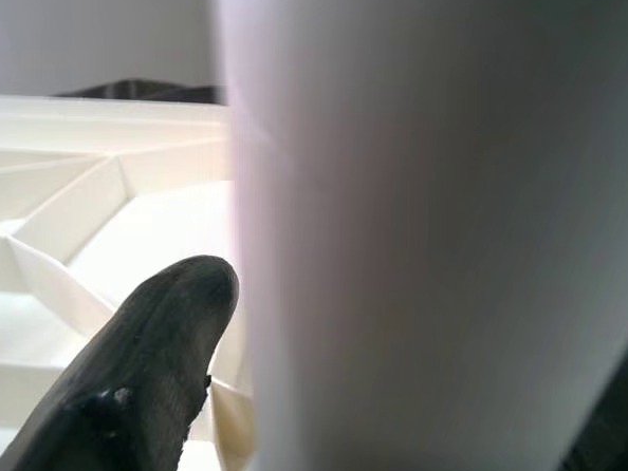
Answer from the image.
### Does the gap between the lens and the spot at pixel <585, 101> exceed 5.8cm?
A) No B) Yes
A) No

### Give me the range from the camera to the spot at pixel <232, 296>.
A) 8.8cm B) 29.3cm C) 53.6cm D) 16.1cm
A) 8.8cm

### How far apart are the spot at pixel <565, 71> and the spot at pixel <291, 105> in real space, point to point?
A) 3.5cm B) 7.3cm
A) 3.5cm

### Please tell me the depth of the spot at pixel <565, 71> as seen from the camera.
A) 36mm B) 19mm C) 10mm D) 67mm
A) 36mm

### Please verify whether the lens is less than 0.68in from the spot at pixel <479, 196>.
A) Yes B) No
B) No

